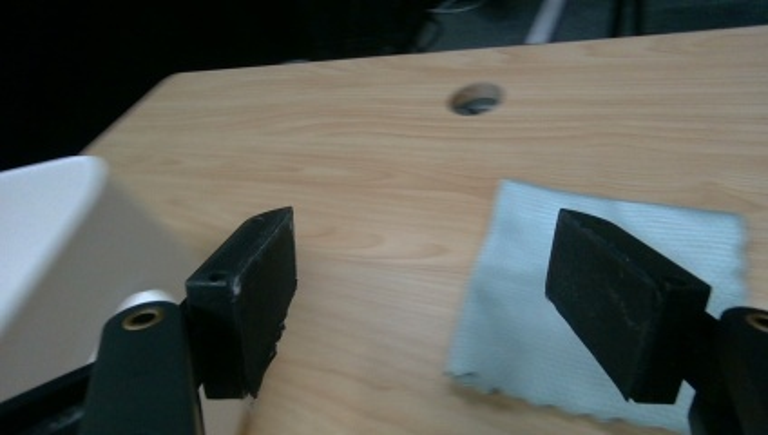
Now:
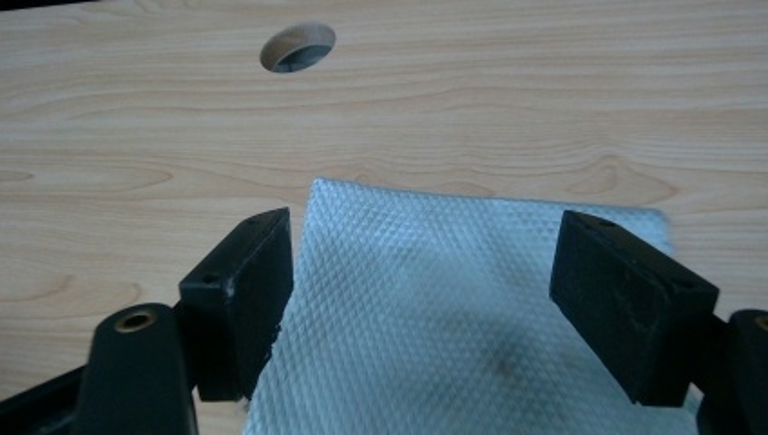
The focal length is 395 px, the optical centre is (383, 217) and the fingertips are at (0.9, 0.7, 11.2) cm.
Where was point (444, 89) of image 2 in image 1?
[586, 133]
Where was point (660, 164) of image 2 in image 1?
[748, 190]
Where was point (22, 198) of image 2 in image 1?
[297, 182]
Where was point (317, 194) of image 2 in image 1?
[505, 188]
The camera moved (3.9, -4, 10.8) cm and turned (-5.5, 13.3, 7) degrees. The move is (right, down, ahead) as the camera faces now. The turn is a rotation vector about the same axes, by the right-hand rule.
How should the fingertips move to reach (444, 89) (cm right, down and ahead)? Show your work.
In image 1: (586, 133)
Lens distortion: small
With the camera's turn undone = (586, 133) rotated by (5.5, -13.3, -7) degrees = (472, 83)
Parallax in x = 472 − 444 = 28 px
Pixels from centre = 472 − 383 = 89 px
Depth = (focal length × move right − pixels from centre × move ahead) / parallax = (395 × 3.9 − 89 × 10.8) / 28 = (1540.5 − 961.2) / 28 = 579.3 / 28 = 20.7 cm
Right of the camera = (x − centre x) × depth / focal length = (444 − 383) × 20.7 / 395 = 3.2 cm
Down from the camera = (y − centre y) × depth / focal length = (89 − 217) × 20.7 / 395 = -6.7 cm
From the fingertips = (right, down, depth) − fingertips = (3.2, -6.7, 20.7) − (0.9, 0.7, 11.2) = (2.3, -7.4, 9.5) cm
Would closing now pinch that exact spot? no
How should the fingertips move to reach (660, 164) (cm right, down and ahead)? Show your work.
In image 1: (748, 190)
Lens distortion: small
With the camera's turn undone = (748, 190) rotated by (5.5, -13.3, -7) degrees = (603, 126)
Parallax in x = 603 − 660 = -57 px
Pixels from centre = 603 − 383 = 220 px
Depth = (focal length × move right − pixels from centre × move ahead) / parallax = (395 × 3.9 − 220 × 10.8) / (-57) = (1540.5 − 2376) / (-57) = -835.5 / (-57) = 14.7 cm
Right of the camera = (x − centre x) × depth / focal length = (660 − 383) × 14.7 / 395 = 10.3 cm
Down from the camera = (y − centre y) × depth / focal length = (164 − 217) × 14.7 / 395 = -2.0 cm
From the fingertips = (right, down, depth) − fingertips = (10.3, -2.0, 14.7) − (0.9, 0.7, 11.2) = (9.4, -2.7, 3.5) cm
Would closing now pinch that exact spot? no
